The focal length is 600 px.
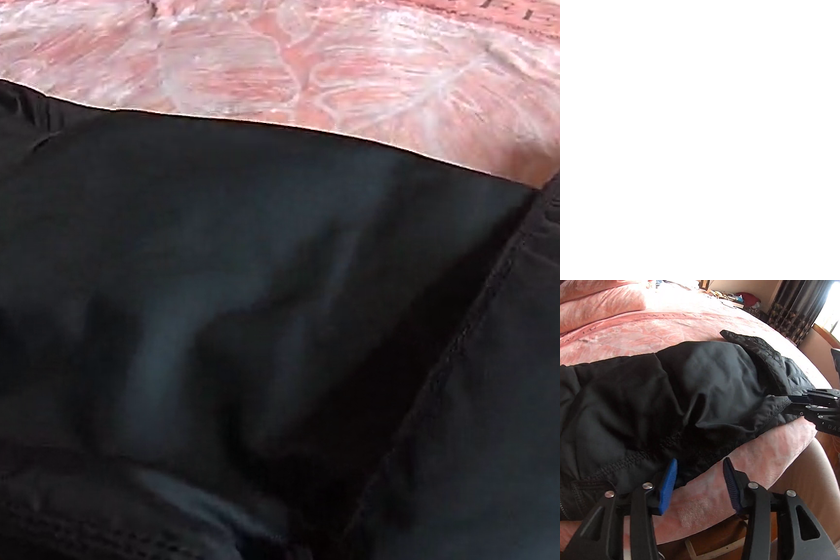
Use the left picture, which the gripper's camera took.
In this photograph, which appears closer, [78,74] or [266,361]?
[266,361]

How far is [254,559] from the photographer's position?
0.11 metres

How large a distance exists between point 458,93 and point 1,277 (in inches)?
10.44

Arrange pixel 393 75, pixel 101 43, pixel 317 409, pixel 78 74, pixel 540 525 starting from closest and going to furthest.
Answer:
pixel 540 525 → pixel 317 409 → pixel 393 75 → pixel 78 74 → pixel 101 43

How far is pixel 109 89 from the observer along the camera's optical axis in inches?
15.15

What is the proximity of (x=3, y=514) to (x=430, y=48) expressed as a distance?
37.0 centimetres

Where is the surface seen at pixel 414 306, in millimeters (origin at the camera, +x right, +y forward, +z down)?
(35, 154, 6)

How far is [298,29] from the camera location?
42.0 cm

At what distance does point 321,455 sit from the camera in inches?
5.36

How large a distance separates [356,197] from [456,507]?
3.63 inches

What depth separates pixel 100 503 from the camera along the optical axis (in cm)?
12.2

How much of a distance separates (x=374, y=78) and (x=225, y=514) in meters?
0.29

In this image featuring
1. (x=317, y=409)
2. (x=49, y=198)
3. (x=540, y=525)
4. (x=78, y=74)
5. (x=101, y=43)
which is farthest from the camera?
(x=101, y=43)

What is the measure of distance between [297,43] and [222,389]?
0.31 m

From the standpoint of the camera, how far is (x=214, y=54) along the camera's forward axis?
1.313 ft

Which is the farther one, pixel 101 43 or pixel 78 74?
pixel 101 43

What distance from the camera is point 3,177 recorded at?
0.710 ft

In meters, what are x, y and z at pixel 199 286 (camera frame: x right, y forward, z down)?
(-0.022, 0.163, 0.002)

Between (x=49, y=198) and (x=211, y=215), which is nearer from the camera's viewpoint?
(x=211, y=215)

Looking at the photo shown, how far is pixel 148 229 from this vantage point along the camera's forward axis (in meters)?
0.17

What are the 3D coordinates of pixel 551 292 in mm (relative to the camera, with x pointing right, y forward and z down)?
(65, 135, 0)

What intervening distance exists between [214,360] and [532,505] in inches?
3.42

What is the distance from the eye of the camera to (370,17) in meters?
0.42
